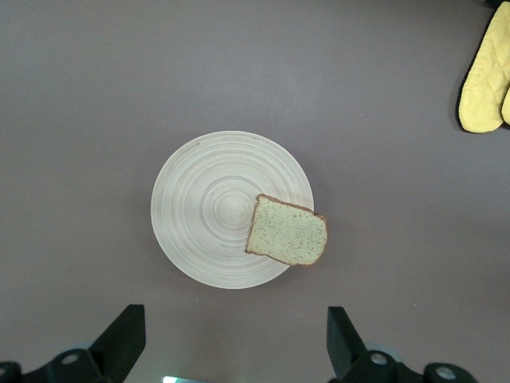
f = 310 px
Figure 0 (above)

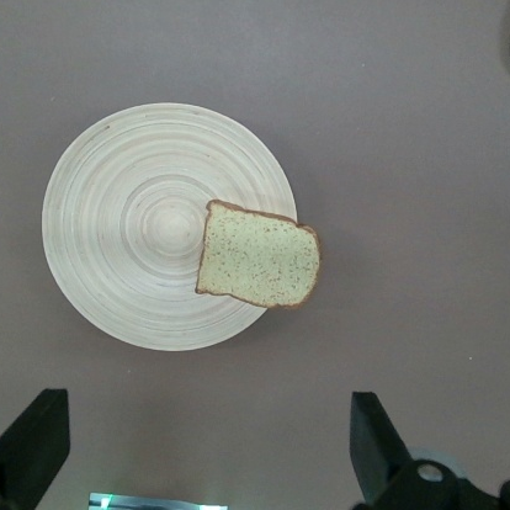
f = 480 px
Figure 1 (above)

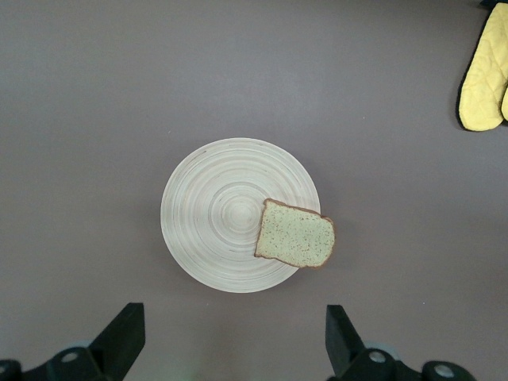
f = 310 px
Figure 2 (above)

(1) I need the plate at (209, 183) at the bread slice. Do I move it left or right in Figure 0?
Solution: Right
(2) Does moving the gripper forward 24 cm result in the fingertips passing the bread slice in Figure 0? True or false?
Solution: False
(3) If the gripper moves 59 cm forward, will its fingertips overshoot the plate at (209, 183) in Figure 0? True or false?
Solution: True
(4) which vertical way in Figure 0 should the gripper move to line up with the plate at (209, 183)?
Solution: Up
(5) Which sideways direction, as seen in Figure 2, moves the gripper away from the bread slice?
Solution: Left
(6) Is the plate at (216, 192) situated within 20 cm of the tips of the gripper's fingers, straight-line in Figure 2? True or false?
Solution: False
